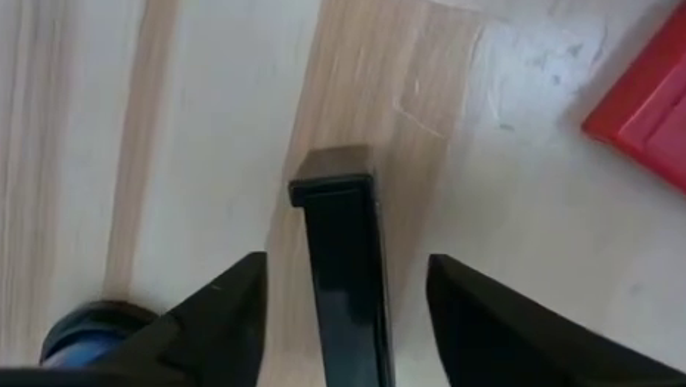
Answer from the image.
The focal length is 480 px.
1. Is the fingertip distance to the black bar at (344, 310) shorter than 4 centimetres?
yes
